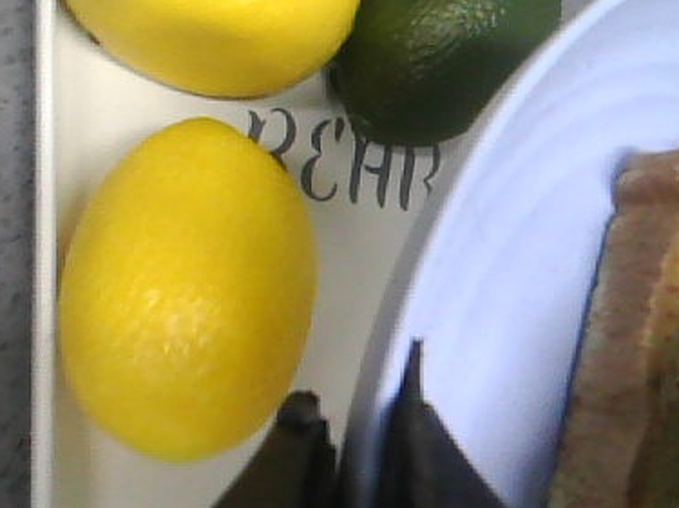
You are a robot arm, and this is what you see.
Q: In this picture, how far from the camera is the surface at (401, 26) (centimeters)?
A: I'd estimate 26.0cm.
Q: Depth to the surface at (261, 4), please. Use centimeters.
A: That's 22.1cm.
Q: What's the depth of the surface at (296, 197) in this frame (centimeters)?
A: That's 22.0cm.
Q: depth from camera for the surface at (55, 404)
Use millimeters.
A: Roughly 216mm from the viewpoint.
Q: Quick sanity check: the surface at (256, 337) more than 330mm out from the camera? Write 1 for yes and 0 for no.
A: 0
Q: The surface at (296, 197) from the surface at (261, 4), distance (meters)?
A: Around 0.049m.
